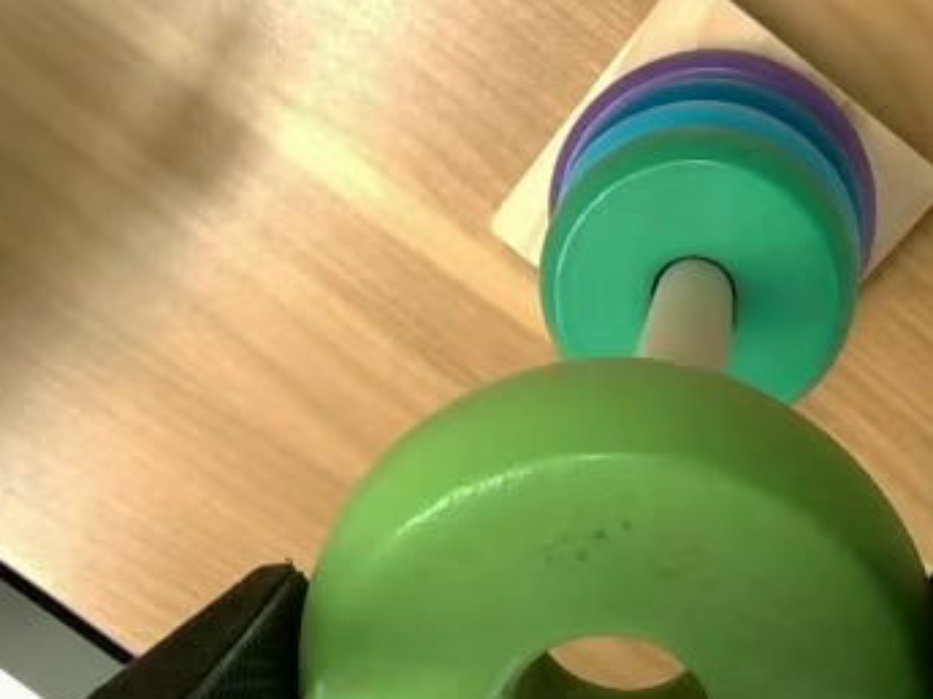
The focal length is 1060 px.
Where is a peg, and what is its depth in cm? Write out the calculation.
Location: (687, 318)
Opposite edges: (650, 304), (730, 320)
Span in pixels = sqrt((730 - 650)^2 + (320 - 304)^2) = 82 px
Actual span ≈ 1.3 cm
Distance from the camera = focal length * actual span / span in pixels = 1060 * 1.3 / 82 = 16.8 cm
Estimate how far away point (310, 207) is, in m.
0.300
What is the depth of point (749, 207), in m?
0.184
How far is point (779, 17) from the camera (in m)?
0.273
